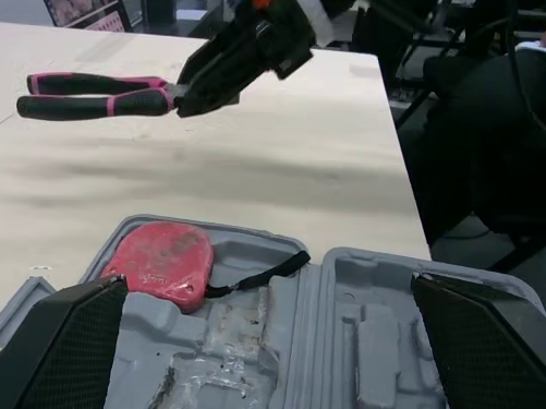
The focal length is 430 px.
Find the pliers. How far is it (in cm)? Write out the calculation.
Position in the image: (113, 96)
Edges: (101, 75), (101, 117)
Apparent size = 117 - 75 = 42 px
Physical size ≈ 3.0 cm
Depth = focal length * physical size / apparent size = 430 * 3.0 / 42 = 30.7 cm
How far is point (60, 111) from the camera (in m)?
0.287
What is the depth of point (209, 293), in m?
0.247
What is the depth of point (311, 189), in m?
0.359
